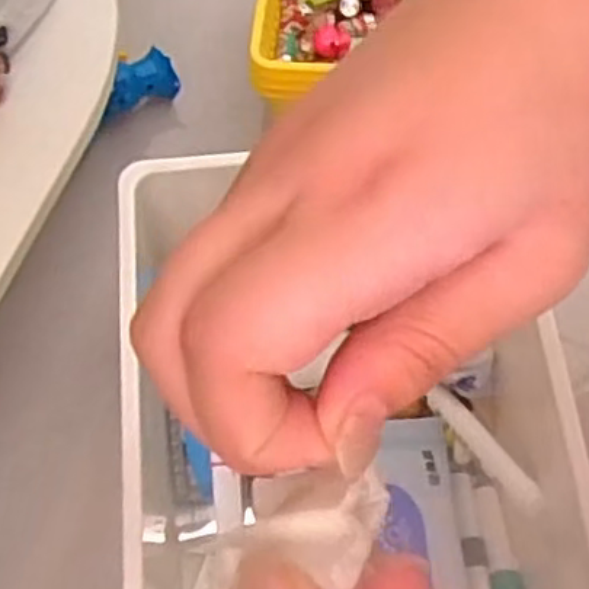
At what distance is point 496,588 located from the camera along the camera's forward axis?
1.262 feet

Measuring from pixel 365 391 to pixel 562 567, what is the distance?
9.92 inches

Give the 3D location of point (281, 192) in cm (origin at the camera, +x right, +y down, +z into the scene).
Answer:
(-0.2, -1.9, 16.7)

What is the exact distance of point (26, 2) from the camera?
399 millimetres

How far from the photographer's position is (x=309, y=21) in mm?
469

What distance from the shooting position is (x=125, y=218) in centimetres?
37.5

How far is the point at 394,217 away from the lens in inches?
6.22

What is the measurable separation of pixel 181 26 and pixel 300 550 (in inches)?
17.57

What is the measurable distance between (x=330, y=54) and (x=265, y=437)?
1.140 feet

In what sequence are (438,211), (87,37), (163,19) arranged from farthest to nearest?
(163,19) → (87,37) → (438,211)

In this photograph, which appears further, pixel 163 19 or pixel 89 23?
pixel 163 19

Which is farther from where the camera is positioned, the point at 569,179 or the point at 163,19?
the point at 163,19

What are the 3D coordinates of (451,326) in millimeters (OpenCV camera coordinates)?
(30, 6, 174)

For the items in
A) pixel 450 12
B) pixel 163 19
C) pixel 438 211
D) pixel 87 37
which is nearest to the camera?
pixel 438 211

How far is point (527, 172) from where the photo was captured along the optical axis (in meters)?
0.17

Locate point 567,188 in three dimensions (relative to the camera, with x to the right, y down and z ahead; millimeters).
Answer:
(51, -20, 172)

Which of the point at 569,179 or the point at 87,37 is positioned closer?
the point at 569,179

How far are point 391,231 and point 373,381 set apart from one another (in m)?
0.03

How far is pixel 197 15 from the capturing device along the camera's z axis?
561mm

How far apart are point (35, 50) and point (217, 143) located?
0.543 feet

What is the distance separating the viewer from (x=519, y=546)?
391 mm

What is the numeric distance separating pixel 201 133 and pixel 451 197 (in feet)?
1.32

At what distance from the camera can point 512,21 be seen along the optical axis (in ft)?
0.58
